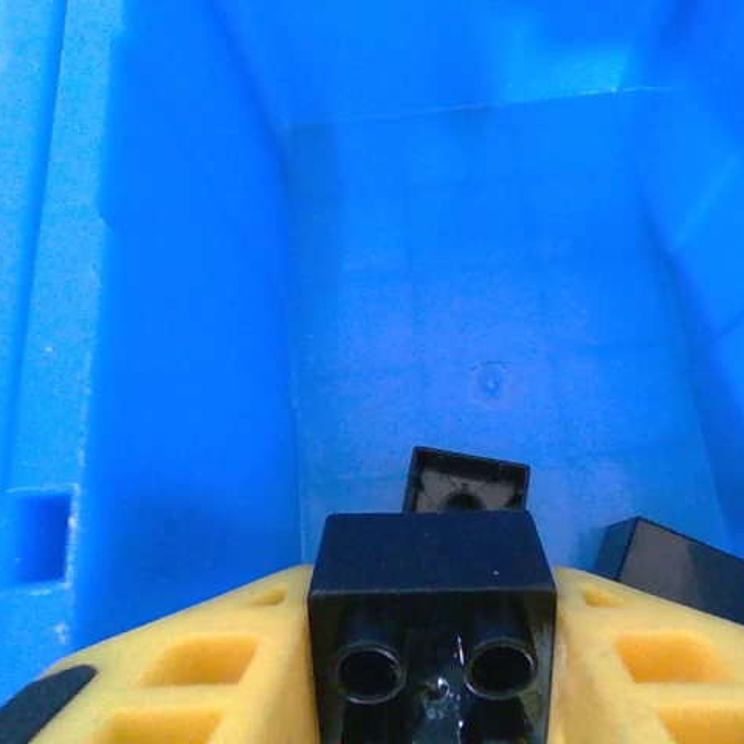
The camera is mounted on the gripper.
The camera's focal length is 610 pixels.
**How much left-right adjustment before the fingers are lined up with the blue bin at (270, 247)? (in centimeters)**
left by 5.0

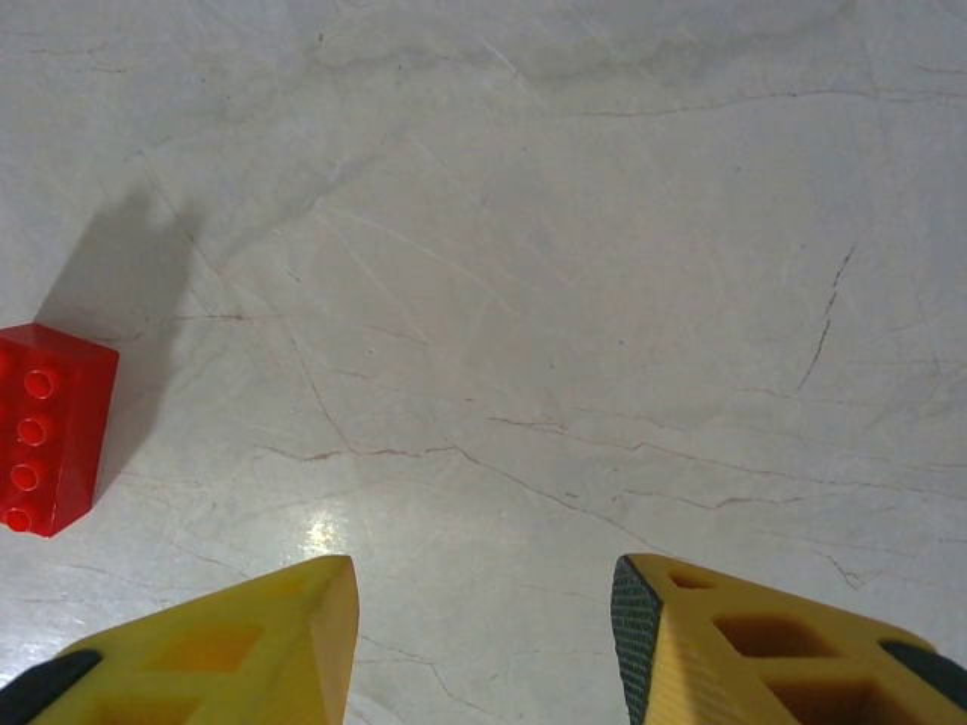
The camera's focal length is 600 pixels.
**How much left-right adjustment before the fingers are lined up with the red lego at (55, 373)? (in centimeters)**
left by 13.0

